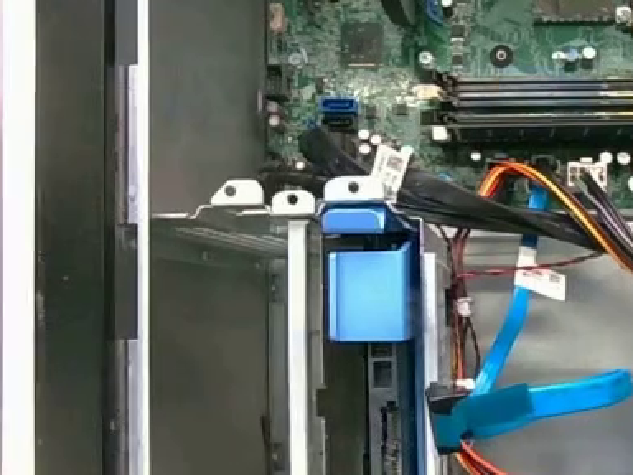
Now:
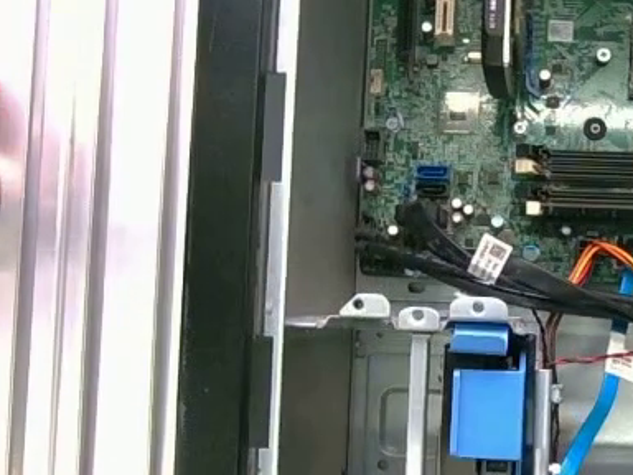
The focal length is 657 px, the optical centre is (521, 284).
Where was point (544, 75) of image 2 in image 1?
[446, 1]
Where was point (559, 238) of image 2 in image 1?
[471, 166]
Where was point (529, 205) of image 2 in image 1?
[436, 129]
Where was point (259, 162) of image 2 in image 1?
[112, 46]
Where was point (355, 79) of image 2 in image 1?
[253, 15]
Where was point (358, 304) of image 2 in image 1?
[230, 191]
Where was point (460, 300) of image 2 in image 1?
[335, 181]
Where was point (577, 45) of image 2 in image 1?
out of view
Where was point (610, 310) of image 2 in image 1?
[519, 222]
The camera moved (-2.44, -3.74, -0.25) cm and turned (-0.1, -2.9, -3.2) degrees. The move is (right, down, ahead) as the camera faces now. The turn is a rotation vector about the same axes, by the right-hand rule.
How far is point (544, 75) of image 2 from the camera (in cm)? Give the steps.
Match in image 1: (446, 1)
Lens distortion: small
With the camera's turn undone = (446, 1) rotated by (0.1, 2.9, 3.2) degrees = (495, -2)
Parallax in y = -2 - 75 = -77 px
Pixels from centre = -2 - 284 = -286 px
Depth = (focal length × move down - pixels from centre × move ahead) / parallax = (657 × (-3.74) - (-286) × (-0.25)) / (-77) = (-2457.18 - 71.5) / (-77) = -2528.68 / (-77) = 32.8 cm
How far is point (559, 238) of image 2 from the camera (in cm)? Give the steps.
Match in image 1: (471, 166)
Lens distortion: small
With the camera's turn undone = (471, 166) rotated by (0.1, 2.9, 3.2) degrees = (511, 163)
Parallax in y = 163 - 238 = -75 px
Pixels from centre = 163 - 284 = -121 px
Depth = (focal length × move down - pixels from centre × move ahead) / parallax = (657 × (-3.74) - (-121) × (-0.25)) / (-75) = (-2457.18 - 30.25) / (-75) = -2487.43 / (-75) = 33.2 cm
